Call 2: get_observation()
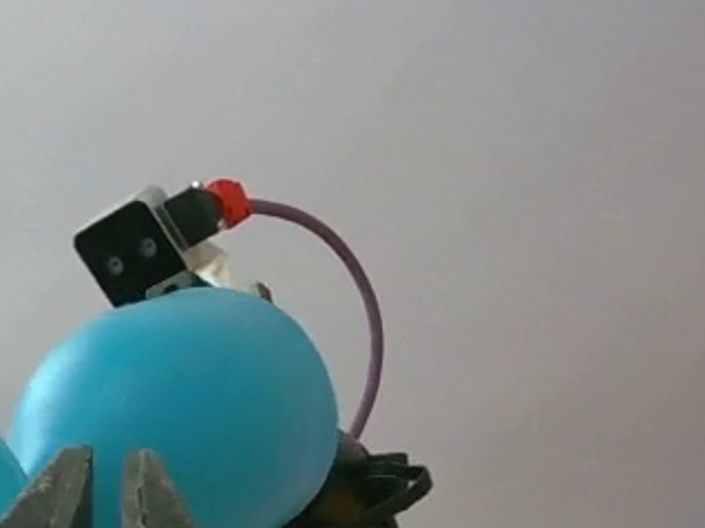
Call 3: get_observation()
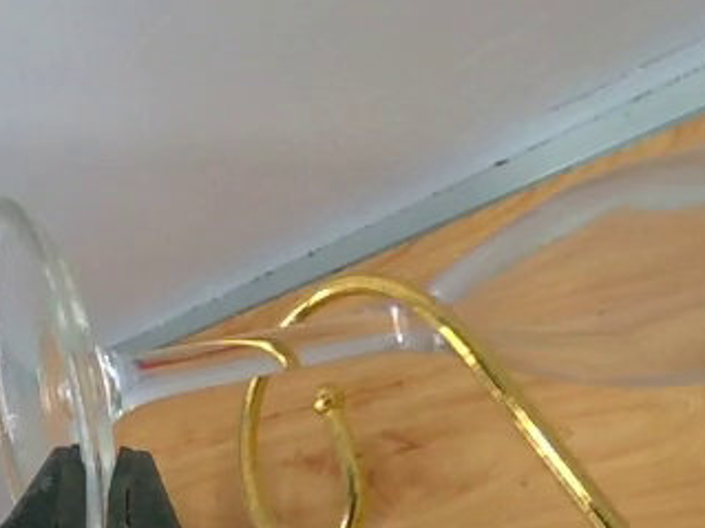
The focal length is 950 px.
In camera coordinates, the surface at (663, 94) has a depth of 55.8 centimetres.
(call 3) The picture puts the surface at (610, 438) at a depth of 51.6 centimetres.
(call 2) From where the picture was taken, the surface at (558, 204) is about 80.6 centimetres away.
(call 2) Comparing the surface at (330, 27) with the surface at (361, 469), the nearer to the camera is the surface at (361, 469).
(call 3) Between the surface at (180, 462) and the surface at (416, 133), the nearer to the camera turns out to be the surface at (416, 133).
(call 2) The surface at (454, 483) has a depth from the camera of 83.5 centimetres.
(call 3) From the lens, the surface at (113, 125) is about 57.1 centimetres away.
